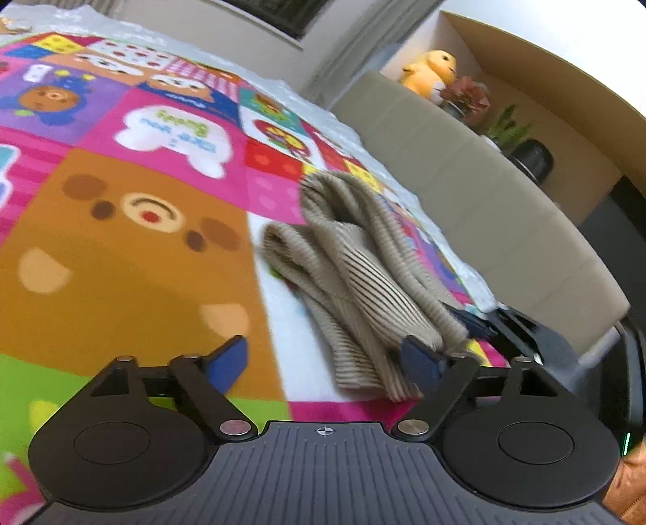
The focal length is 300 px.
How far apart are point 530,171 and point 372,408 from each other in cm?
126.8

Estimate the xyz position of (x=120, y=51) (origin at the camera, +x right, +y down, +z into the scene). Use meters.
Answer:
(-0.422, -0.444, 0.389)

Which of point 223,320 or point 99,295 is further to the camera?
point 223,320

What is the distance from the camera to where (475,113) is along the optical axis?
1116mm

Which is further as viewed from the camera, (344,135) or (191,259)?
(344,135)

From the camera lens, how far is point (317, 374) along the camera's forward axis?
19.9cm

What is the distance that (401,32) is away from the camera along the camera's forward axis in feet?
5.413

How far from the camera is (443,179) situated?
2.989ft

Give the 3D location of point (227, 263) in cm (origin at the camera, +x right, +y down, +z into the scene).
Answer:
(-7.4, -0.3, 21.9)

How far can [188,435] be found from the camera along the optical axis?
0.180 ft

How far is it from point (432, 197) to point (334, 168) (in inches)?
18.40

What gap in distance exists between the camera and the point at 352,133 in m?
1.155

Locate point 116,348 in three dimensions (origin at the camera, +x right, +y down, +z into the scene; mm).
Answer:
(-105, 41, 121)

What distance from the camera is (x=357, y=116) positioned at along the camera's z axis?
122.8cm

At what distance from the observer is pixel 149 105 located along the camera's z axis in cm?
30.4

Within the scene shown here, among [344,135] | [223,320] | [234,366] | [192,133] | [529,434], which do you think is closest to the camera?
[529,434]

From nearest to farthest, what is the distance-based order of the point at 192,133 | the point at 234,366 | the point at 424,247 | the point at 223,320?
the point at 234,366 < the point at 223,320 < the point at 192,133 < the point at 424,247

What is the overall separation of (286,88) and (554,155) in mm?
1241

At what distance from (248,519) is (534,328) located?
24.4cm

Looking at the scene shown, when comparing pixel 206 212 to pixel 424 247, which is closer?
pixel 206 212

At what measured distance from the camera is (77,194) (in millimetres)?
158

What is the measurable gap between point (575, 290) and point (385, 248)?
28.27 inches

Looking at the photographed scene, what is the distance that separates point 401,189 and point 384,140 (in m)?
0.300
